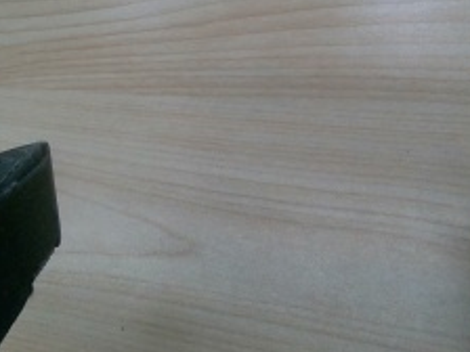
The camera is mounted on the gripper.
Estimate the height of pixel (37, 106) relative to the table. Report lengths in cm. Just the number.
0.0
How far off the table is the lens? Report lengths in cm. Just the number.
11.0
